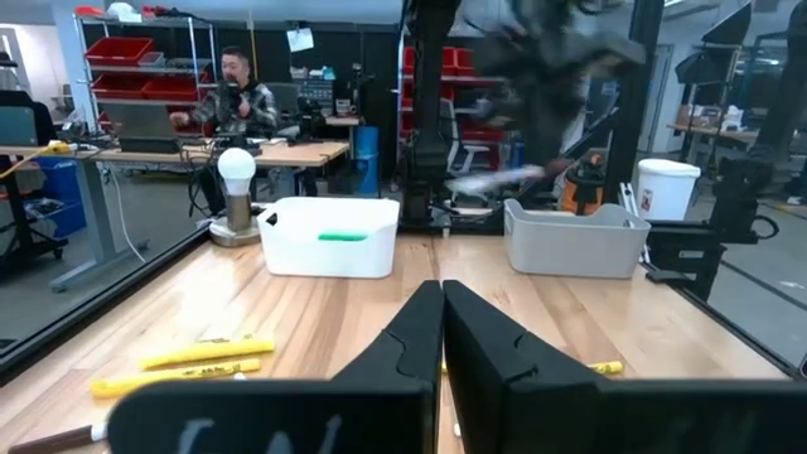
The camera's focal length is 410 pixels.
The yellow marker seen at column 107, row 389, left of the hand or right of it? Format: JSON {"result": "left"}
how much further forward from fingertips to the yellow marker seen at column 107, row 389
Measure in centimeters. Format: JSON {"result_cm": 18.3}
tell me up or down in the wrist image to point at the yellow marker seen at column 107, row 389
Format: JSON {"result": "down"}
